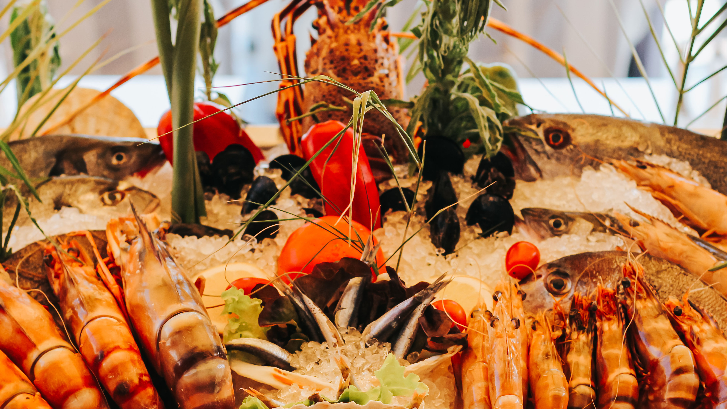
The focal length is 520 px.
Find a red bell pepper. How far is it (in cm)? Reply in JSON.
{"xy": [342, 173], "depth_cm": 45.3}
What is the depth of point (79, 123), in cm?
63.4
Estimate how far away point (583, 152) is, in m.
0.556
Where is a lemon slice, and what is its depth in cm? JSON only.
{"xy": [221, 284], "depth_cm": 40.4}
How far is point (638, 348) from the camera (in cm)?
36.3
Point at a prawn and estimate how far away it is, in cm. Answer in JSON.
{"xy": [658, 346], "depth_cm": 35.2}
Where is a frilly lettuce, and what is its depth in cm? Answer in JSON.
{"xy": [243, 315], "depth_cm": 36.1}
